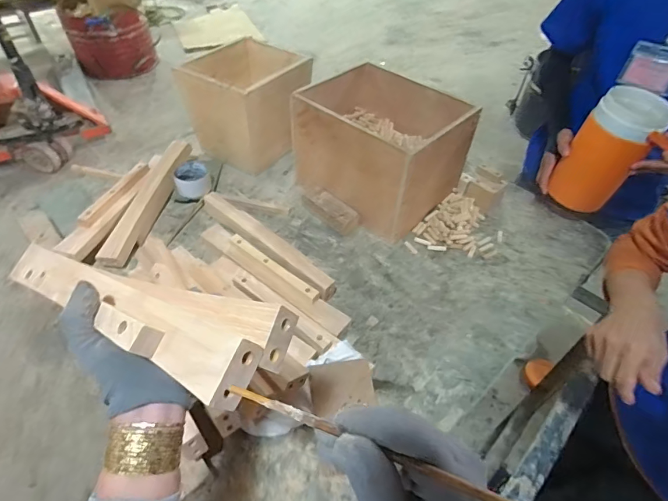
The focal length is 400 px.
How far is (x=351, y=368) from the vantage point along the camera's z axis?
2.173ft

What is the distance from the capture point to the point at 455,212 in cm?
95.5

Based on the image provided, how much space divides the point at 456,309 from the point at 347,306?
210 mm

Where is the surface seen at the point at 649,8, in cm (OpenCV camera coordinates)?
(66.5, -51.0, 84.9)

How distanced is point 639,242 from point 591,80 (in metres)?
0.482

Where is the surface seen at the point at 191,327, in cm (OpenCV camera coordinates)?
(-10.7, 5.7, 30.1)

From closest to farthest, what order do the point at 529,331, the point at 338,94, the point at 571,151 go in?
the point at 529,331, the point at 571,151, the point at 338,94

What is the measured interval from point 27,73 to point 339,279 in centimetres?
214.4

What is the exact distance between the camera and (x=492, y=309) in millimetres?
789

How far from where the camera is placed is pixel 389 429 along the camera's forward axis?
0.198m

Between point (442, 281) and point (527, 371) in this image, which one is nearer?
point (442, 281)

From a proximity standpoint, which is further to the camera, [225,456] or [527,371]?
[527,371]

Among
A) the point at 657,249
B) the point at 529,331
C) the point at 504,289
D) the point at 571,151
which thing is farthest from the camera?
the point at 571,151

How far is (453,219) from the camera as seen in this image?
3.073 ft

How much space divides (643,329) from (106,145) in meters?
2.840

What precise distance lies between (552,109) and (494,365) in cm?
77.2

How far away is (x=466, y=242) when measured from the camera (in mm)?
900

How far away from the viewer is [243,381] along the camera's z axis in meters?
0.281

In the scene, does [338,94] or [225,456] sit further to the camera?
[338,94]

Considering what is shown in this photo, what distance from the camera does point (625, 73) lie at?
88.0 cm

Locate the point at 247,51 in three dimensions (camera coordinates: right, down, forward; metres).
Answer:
(-0.234, -0.535, 1.084)

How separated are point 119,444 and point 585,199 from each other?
1002 mm

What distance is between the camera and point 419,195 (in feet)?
2.813
